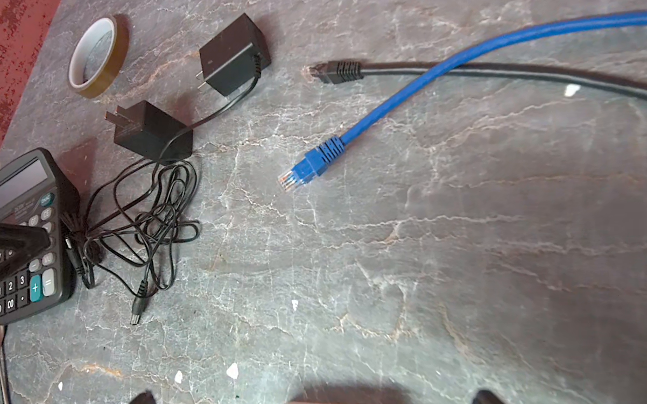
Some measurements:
The image puts the surface at [197, 132] at a depth of 31.0 cm.
The distance from the camera to the surface at [32, 69] is 51.6 cm.
The estimated depth of the surface at [633, 70] from the camera is 17.6 cm.
The distance between the camera and the surface at [221, 222] comes out to 27.0 cm.
The z-distance from the camera to the surface at [482, 360] is 17.2 cm.
The surface at [47, 94] appears at a camera distance of 47.2 cm.
From where the picture was taken, the surface at [19, 264] is about 26.5 cm away.
